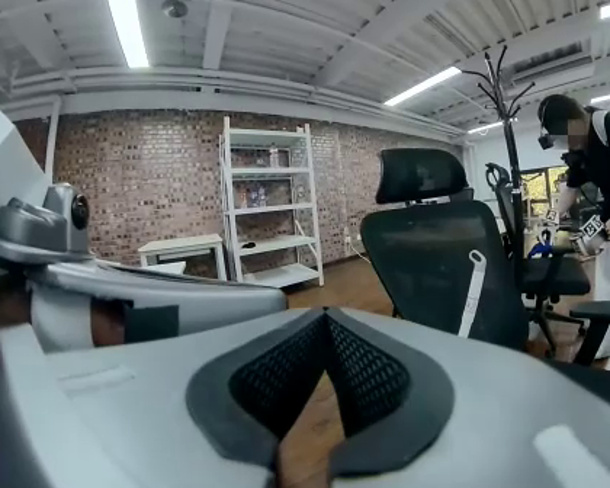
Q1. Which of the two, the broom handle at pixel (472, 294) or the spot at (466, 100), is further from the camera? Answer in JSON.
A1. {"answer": "spot at (466, 100)"}

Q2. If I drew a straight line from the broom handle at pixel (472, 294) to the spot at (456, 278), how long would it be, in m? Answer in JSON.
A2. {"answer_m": 0.161}

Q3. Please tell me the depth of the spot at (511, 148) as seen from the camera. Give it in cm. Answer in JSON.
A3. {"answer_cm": 71.4}

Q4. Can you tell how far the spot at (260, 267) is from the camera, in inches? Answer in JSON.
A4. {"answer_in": 112.7}

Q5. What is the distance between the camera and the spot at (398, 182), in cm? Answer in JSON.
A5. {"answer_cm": 56.0}

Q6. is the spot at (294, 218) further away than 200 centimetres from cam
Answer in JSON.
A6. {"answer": true}

